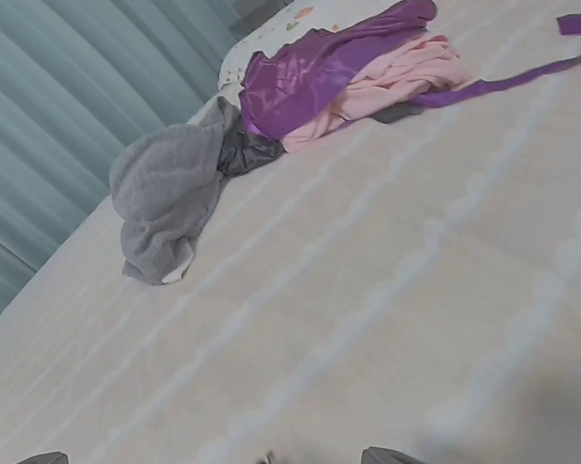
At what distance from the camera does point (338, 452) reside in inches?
5.30

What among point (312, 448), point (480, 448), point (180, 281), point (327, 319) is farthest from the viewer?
point (180, 281)

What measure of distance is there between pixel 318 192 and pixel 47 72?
4.733 feet

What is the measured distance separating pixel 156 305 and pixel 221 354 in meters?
0.134

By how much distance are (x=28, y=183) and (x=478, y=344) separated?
64.95 inches

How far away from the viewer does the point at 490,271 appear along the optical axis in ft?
0.557

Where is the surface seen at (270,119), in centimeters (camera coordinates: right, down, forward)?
(-2.1, -14.0, 40.1)

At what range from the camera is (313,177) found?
33.8 centimetres

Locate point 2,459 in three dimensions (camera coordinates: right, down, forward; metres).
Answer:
(-0.383, 0.301, 0.244)

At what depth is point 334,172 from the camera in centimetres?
32.5

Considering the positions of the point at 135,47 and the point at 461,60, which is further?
the point at 135,47

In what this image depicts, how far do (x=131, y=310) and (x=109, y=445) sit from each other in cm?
17.1

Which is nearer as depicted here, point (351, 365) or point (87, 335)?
point (351, 365)

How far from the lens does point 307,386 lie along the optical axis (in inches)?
6.71

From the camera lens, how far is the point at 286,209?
31.9 centimetres

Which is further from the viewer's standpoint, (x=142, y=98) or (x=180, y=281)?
(x=142, y=98)

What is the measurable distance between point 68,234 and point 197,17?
1199mm

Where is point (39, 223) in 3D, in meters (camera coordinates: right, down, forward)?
(-1.171, -0.095, 1.229)

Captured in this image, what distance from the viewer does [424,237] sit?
21.0cm

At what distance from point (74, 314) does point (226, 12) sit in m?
1.514

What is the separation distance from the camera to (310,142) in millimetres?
401

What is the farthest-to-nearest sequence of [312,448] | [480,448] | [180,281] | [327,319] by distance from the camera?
[180,281] → [327,319] → [312,448] → [480,448]

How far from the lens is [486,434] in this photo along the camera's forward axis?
4.46 inches
